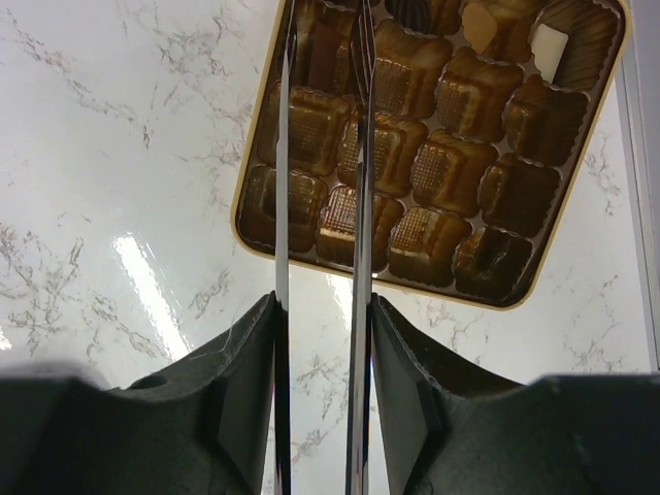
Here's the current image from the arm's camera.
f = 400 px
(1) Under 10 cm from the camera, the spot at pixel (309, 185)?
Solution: No
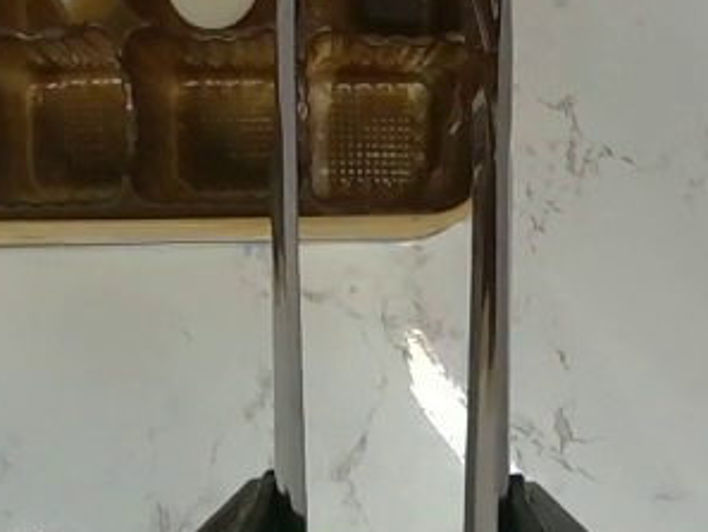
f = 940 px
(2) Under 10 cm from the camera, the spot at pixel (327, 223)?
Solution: No
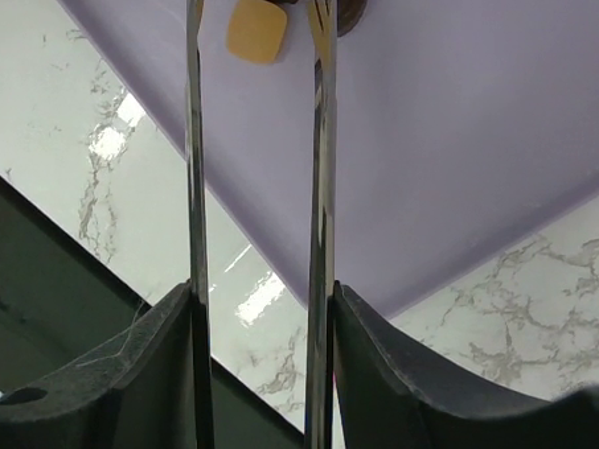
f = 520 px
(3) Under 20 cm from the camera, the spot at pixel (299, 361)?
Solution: No
